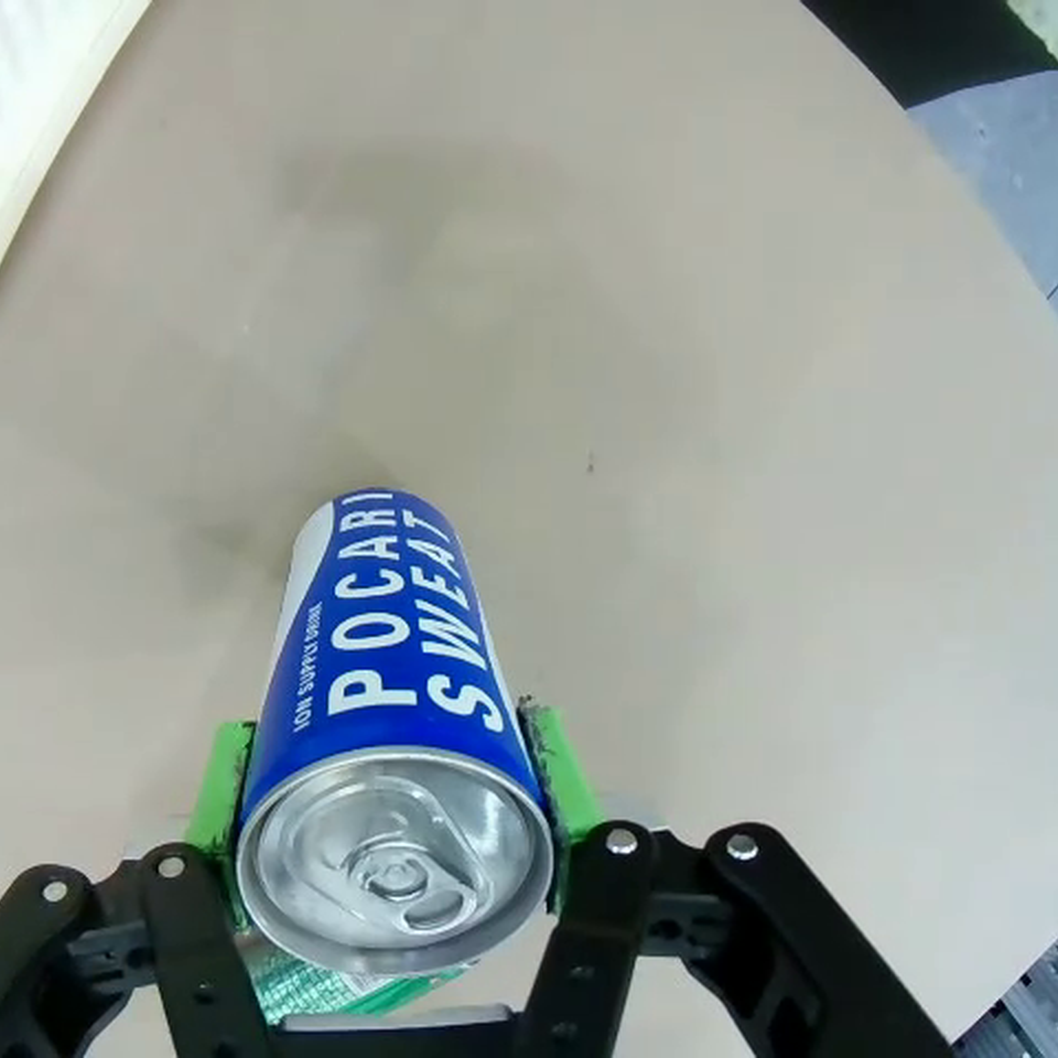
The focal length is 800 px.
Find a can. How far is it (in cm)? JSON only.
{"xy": [393, 858], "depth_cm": 11.2}
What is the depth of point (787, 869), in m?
0.093
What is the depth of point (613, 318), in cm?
23.9
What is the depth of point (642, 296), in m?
0.238
